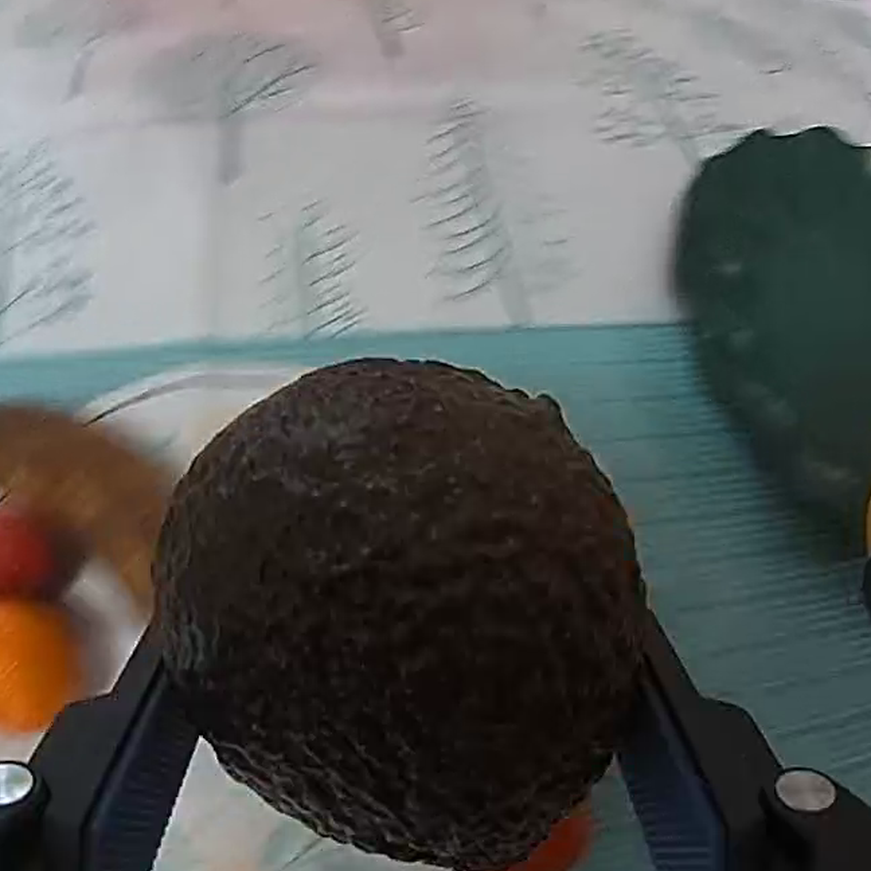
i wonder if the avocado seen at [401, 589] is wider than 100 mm No.
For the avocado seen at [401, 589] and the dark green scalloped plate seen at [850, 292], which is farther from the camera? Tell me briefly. The farther one is the dark green scalloped plate.
